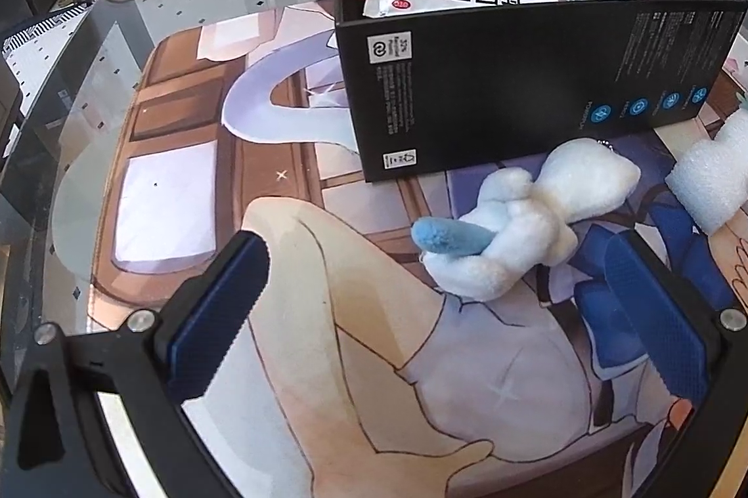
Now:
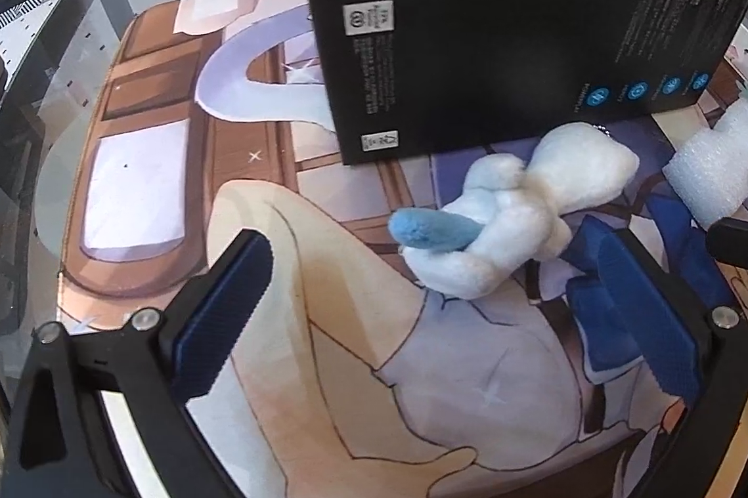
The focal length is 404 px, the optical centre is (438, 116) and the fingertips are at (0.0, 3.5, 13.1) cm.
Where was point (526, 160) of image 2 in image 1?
[534, 174]
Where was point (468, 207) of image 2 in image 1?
[482, 217]
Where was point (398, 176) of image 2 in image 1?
[416, 191]
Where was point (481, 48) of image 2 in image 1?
[490, 72]
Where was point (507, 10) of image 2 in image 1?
[514, 37]
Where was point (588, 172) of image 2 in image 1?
[592, 184]
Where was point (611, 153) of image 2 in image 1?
[613, 165]
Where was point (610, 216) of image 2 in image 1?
[615, 225]
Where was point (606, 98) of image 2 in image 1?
[609, 114]
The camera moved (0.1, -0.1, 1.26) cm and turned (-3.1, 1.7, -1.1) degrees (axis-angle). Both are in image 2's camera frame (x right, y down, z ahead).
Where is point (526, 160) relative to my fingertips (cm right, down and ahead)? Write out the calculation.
Match in image 1: (534, 174)
Lens distortion: small
Without the rotation = (534, 174) rotated by (3.1, -1.7, 1.1) degrees = (520, 153)
Shift in y = 153 - 160 = -7 px, too small to triangulate
Depth by eye: about 15.8 cm
Right of the camera = (x - centre x) * depth / focal length = (526 - 438) * 15.8 / 404 = 3.4 cm
Down from the camera = (y - centre y) * depth / focal length = (160 - 116) * 15.8 / 404 = 1.7 cm
Offset = (right, down, depth) - fingertips = (3.4, 1.7, 15.8) - (0.0, 3.5, 13.1) = (3.4, -1.8, 2.7) cm
Between the fingers? no
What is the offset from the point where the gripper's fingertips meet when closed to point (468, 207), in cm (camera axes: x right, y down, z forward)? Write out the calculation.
Match in image 1: (482, 217)
Lens distortion: small
Without the rotation = (482, 217) rotated by (3.1, -1.7, 1.1) degrees = (468, 195)
Shift in y = 195 - 207 = -12 px
Pixels from centre = 195 - 116 = 79 px
Depth = (focal length * move down - pixels from centre * move ahead) / shift = (404 * (-0.1) - 79 * 1.26) / (-12) = (-40.4 - 99.54) / (-12) = -139.94 / (-12) = 11.7 cm
Right of the camera = (x - centre x) * depth / focal length = (468 - 438) * 11.7 / 404 = 0.9 cm
Down from the camera = (y - centre y) * depth / focal length = (207 - 116) * 11.7 / 404 = 2.6 cm
Offset = (right, down, depth) - fingertips = (0.9, 2.6, 11.7) - (0.0, 3.5, 13.1) = (0.9, -0.9, -1.4) cm
Between the fingers? maybe
